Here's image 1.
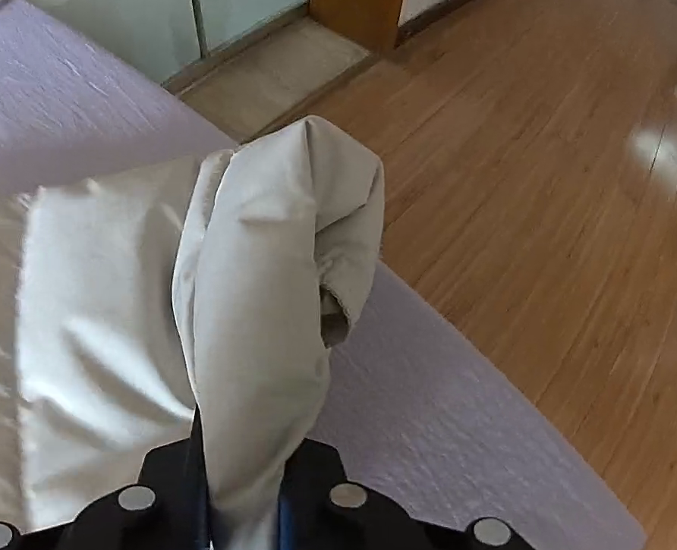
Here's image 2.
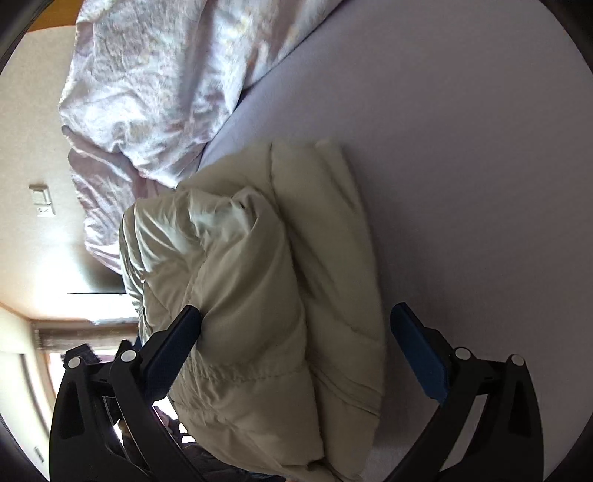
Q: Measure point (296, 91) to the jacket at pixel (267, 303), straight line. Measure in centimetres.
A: 18.7
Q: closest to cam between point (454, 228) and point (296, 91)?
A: point (454, 228)
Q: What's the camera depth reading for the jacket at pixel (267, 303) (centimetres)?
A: 10.3
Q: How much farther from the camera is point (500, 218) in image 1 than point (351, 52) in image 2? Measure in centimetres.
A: 88.3
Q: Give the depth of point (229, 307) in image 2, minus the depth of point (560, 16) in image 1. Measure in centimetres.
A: -141.1
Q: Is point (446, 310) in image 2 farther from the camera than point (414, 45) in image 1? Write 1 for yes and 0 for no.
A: 0
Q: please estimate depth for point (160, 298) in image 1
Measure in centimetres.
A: 12.2
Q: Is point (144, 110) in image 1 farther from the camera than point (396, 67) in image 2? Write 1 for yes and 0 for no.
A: 1
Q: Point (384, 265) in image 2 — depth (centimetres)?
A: 12.5
